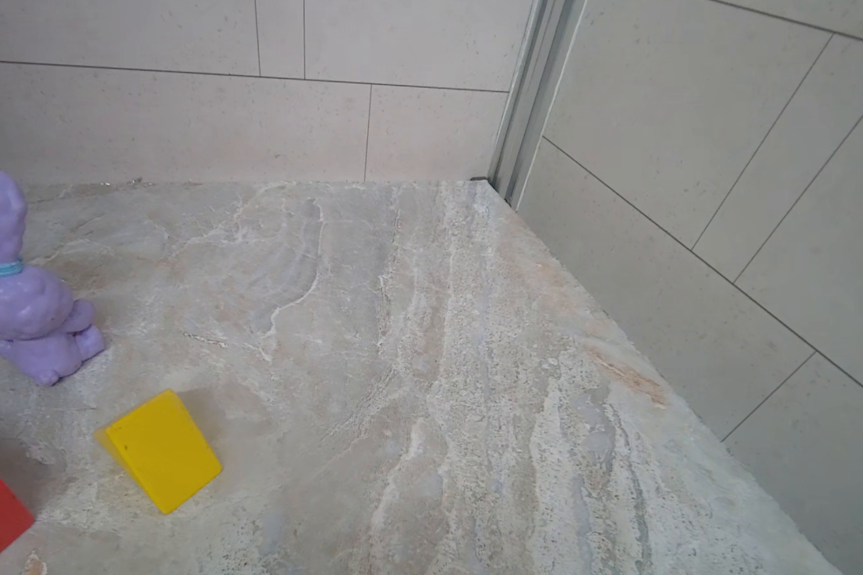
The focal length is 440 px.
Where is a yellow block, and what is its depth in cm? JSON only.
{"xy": [157, 441], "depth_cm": 18.7}
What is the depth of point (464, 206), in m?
0.434
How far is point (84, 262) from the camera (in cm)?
30.4
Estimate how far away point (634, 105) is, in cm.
34.9
